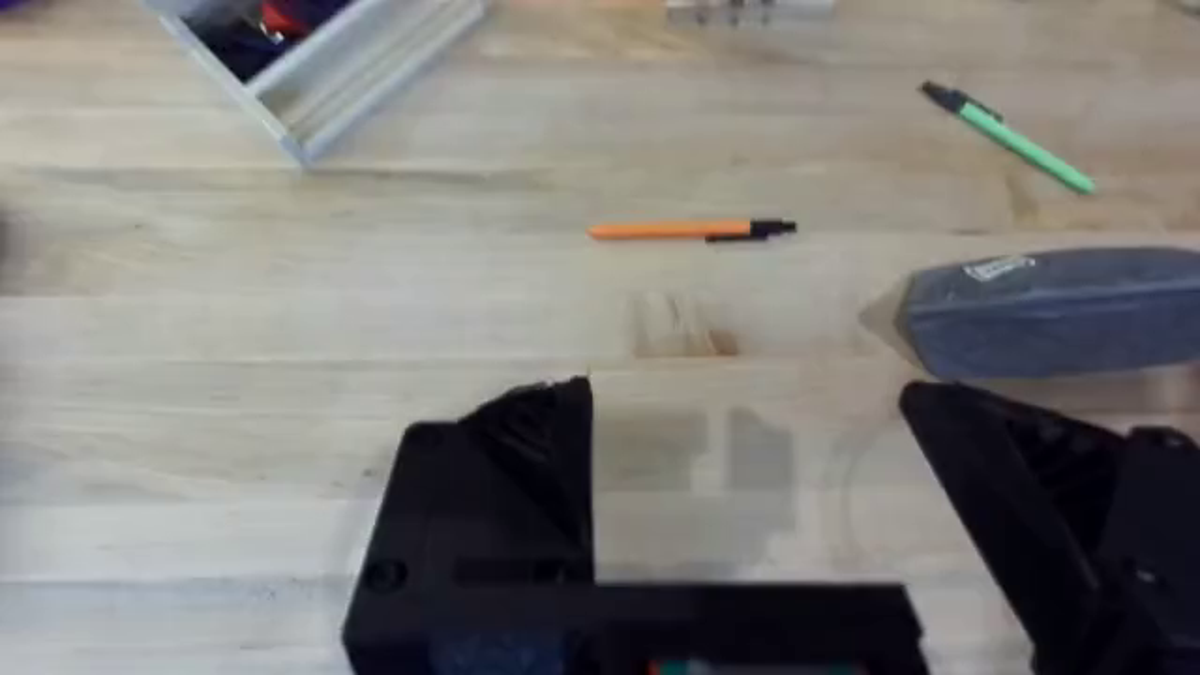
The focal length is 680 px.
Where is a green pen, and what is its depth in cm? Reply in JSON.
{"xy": [947, 96], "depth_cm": 51.0}
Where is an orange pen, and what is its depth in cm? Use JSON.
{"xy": [715, 231], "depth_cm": 48.4}
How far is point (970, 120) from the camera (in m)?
0.511
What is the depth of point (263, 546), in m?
0.436
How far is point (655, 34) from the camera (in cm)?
51.6
